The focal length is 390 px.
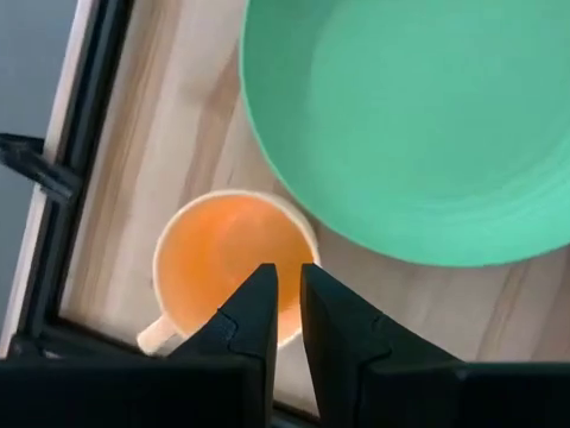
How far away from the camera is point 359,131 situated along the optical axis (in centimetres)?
26.0

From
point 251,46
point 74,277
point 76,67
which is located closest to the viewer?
point 251,46

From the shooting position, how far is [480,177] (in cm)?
25.4

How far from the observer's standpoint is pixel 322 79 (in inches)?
10.25

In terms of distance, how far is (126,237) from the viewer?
0.29m

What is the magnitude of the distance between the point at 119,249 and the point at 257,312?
9.66 inches

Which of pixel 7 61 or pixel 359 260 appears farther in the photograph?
pixel 7 61

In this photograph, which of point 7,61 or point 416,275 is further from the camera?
point 7,61

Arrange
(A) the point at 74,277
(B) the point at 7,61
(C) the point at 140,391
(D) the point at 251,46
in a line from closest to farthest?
(C) the point at 140,391 → (D) the point at 251,46 → (A) the point at 74,277 → (B) the point at 7,61

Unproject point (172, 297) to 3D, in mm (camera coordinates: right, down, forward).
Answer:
(-59, 44, 197)

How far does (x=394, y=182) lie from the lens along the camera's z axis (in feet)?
0.85

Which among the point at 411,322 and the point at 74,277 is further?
the point at 74,277

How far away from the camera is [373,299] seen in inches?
10.63

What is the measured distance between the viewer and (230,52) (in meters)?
0.27

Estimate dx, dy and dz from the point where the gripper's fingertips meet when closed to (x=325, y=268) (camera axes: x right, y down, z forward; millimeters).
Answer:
(26, 18, 162)

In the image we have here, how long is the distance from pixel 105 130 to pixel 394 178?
0.21 meters

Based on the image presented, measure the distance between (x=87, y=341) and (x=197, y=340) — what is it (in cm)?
26.5

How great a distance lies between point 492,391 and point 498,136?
0.25m

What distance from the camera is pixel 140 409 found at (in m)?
0.04

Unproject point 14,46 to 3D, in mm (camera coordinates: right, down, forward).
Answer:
(-877, -543, 1182)

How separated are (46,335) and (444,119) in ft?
1.06

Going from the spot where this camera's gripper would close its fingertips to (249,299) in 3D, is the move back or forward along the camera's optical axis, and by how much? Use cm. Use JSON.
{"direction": "back", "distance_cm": 2.9}

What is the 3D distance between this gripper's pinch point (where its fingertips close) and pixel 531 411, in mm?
76

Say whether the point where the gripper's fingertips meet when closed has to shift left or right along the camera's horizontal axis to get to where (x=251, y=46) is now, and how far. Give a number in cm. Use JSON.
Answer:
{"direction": "left", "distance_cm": 2.3}

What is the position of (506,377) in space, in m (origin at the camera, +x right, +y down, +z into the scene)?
(0.020, 0.015, 0.036)

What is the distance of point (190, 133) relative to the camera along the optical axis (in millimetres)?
276

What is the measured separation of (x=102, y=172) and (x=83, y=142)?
2.8 cm
